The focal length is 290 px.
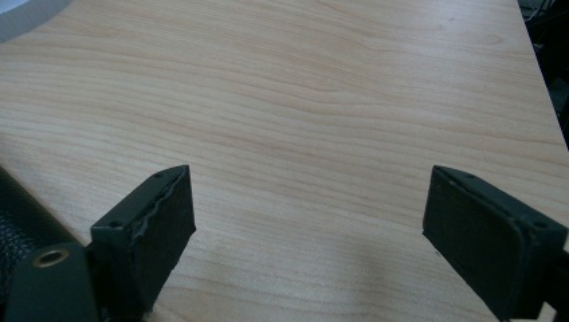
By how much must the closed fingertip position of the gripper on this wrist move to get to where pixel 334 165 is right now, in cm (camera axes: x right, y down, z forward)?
(1.7, -0.4, 3.4)

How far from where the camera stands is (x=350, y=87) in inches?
6.96

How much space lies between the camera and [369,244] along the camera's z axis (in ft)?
0.410

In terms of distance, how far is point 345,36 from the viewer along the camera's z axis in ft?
0.670

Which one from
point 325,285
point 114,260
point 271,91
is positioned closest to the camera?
point 114,260

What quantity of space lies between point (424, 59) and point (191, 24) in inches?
6.39

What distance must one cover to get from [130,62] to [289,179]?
12.7 cm

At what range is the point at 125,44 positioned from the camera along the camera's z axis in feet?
0.624

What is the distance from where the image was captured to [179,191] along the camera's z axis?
8.5cm

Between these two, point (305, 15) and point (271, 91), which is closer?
point (271, 91)

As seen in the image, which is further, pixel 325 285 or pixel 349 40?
pixel 349 40

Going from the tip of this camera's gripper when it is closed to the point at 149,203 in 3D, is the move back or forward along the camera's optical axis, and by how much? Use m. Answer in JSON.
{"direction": "back", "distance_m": 0.042}

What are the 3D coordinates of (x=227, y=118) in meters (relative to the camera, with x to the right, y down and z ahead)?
(-0.031, -0.023, 0.160)

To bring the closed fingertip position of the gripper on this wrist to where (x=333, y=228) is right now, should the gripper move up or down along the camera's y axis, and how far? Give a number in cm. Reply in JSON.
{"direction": "down", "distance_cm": 2.3}

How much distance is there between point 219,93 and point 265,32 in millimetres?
65

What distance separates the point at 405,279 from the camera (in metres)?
0.118

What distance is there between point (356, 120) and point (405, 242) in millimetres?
70

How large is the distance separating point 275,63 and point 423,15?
0.130 metres

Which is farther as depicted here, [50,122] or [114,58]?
[114,58]

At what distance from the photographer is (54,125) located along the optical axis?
15.2 centimetres

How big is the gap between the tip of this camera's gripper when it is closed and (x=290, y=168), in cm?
3.2

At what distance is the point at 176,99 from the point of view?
0.165 m

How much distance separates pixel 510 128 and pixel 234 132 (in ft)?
0.511

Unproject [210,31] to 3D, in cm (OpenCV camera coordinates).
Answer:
(-5.1, -9.0, 20.2)

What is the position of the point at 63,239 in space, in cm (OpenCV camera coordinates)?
(-7.9, 2.8, 10.4)

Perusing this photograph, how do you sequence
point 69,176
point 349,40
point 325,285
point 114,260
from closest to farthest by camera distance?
point 114,260
point 325,285
point 69,176
point 349,40

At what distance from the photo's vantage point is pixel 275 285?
115mm
